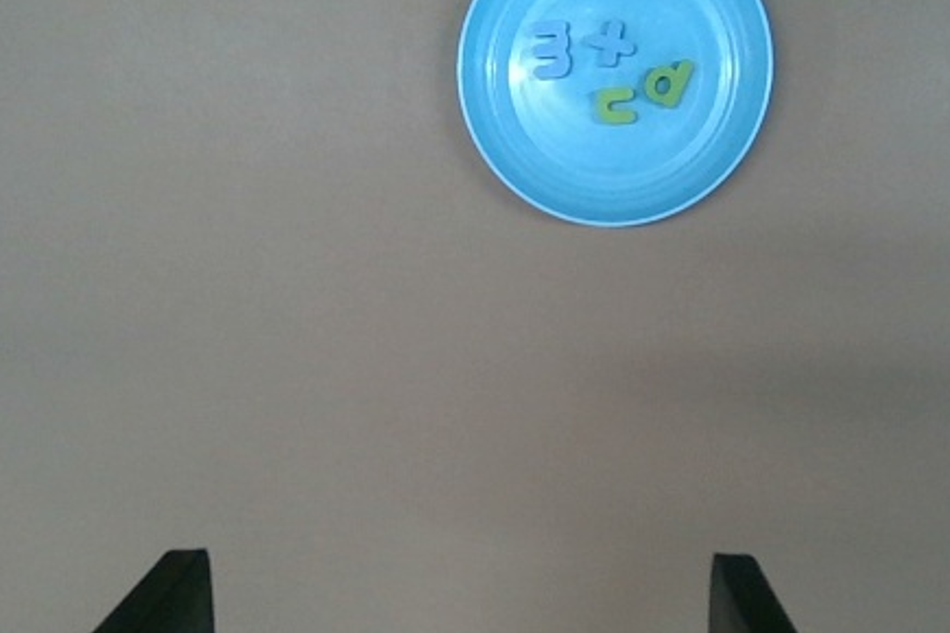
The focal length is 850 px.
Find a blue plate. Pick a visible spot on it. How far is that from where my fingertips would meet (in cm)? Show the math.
Where the fingertips would meet: at (460, 602), depth ≈ 16.4 cm
Blue plate: at (512, 121), depth ≈ 56.3 cm
Forward = object depth - fingertip depth = 56.3 - 16.4 = 39.9 cm
Right of the fingertips ≈ 0.9 cm
Down from the fingertips ≈ -16.9 cm
Distance = √(forward² + right² + down²) = √(39.9² + 0.9² + (-16.9)²) = 43.3 cm
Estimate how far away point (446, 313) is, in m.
0.598
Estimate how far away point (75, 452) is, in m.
0.637
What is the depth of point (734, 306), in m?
0.582
